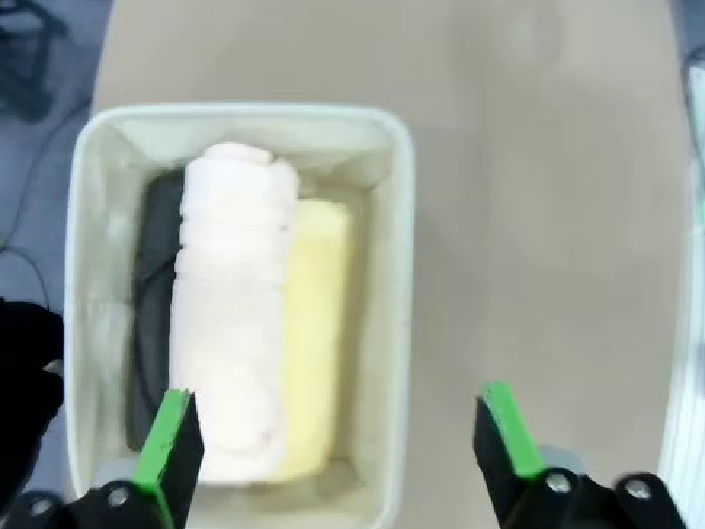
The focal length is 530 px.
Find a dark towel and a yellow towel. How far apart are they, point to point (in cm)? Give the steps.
Dark towel: at (153, 292), depth ~ 36.1 cm
Yellow towel: at (316, 320), depth ~ 37.2 cm
Gap across the image ~ 11.8 cm
Depth gap = 37.2 - 36.1 = 1.1 cm
Total distance = sqrt(gap across the image**2 + depth gap**2) = sqrt(11.8**2 + 1.1**2) = 11.9 cm
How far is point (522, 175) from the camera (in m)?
0.448
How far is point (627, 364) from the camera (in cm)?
44.2
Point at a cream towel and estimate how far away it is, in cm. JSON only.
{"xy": [233, 308], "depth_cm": 31.3}
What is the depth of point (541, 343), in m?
0.440
